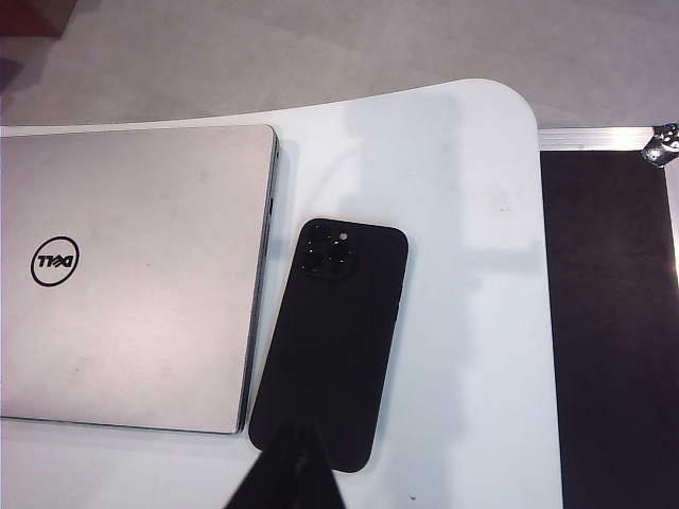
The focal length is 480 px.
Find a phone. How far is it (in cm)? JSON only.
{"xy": [334, 340], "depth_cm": 31.4}
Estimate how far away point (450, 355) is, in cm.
31.5
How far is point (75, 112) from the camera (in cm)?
137.7
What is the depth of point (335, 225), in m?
0.35
